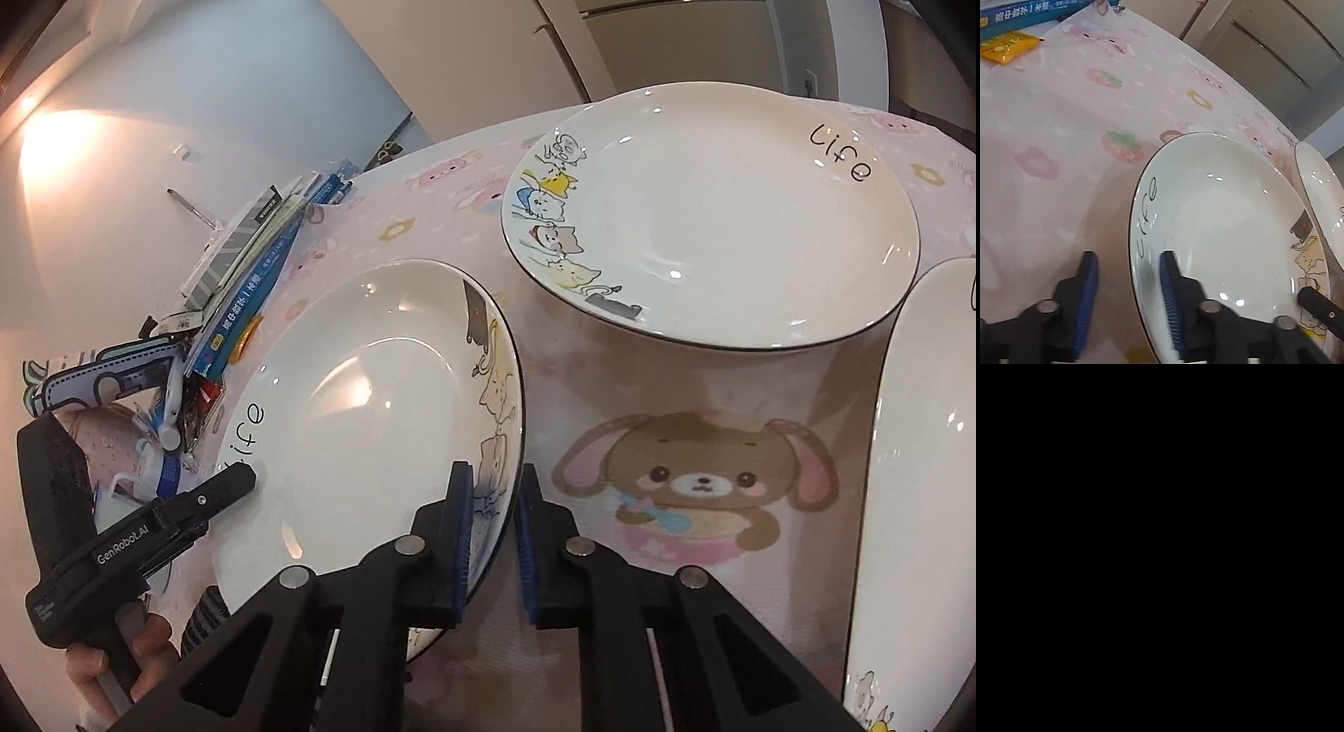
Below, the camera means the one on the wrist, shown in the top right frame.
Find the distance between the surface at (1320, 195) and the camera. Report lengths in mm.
Close to 354 mm.
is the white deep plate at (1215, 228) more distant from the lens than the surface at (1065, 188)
yep
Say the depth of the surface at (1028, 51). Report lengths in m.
0.177 m from the camera.
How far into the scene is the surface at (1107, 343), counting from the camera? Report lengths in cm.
Depth: 10.5 cm.
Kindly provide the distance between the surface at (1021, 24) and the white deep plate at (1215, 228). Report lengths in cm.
Roughly 25.6 cm in a straight line.
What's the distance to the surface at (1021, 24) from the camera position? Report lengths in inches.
Approximately 7.3 in.
